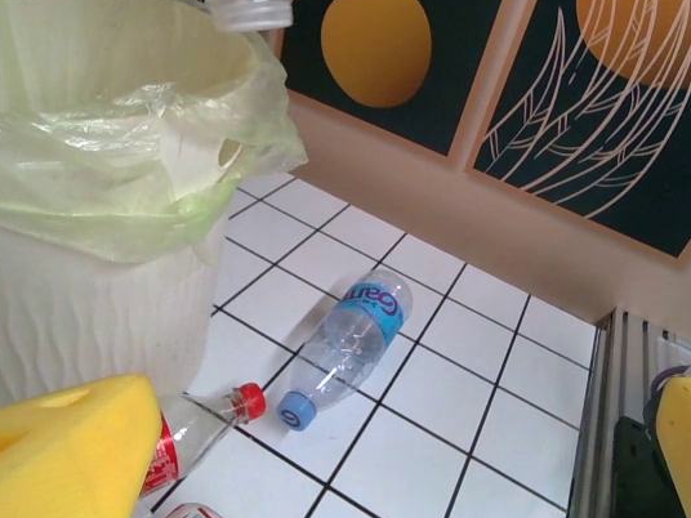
(1) Give the straight-line distance between the blue-capped bottle at (347, 344) and the tool tip.
Solution: 15.6 in
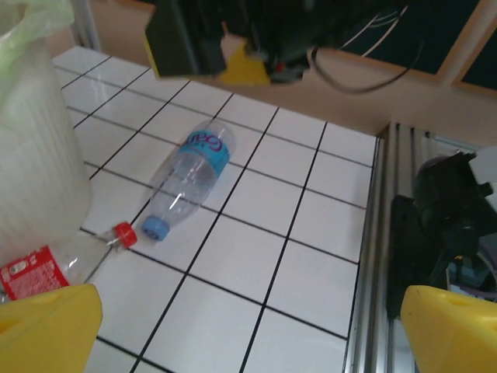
(2) Give the straight-line distance between the red label and the tool tip.
Solution: 11.4 in
